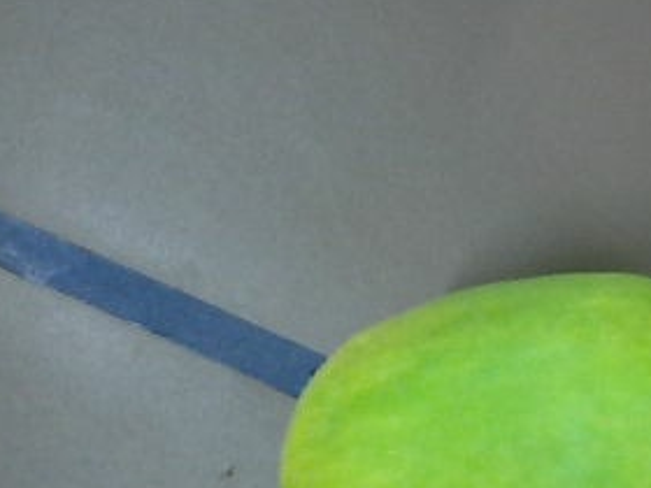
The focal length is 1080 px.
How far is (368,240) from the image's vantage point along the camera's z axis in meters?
0.204

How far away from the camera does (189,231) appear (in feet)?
0.691

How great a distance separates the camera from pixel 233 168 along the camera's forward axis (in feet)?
0.681

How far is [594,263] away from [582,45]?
0.040 m

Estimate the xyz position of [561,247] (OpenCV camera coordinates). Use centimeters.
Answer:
(4.3, 0.1, 19.7)

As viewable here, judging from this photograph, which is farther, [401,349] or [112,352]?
[112,352]

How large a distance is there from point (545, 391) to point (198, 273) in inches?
3.64

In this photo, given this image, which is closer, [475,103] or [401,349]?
[401,349]

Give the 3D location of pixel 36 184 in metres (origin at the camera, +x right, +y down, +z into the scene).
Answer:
(-0.056, -0.011, 0.216)

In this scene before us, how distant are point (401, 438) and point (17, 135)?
11.3 cm

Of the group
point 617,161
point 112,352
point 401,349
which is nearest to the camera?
point 401,349

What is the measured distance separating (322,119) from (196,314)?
0.148ft

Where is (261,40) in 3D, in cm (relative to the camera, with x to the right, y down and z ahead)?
(-1.2, -3.8, 20.4)

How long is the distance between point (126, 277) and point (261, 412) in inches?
1.45

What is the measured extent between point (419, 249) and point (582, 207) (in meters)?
0.031

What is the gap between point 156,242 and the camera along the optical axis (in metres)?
0.212

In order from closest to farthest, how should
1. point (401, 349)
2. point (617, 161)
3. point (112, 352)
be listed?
point (401, 349), point (617, 161), point (112, 352)

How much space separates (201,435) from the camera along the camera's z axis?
21.5 cm

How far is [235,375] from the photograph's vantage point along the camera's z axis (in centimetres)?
21.2

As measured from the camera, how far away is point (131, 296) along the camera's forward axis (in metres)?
0.214

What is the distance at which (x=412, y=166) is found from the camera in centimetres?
20.1

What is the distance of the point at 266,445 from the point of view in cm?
21.2
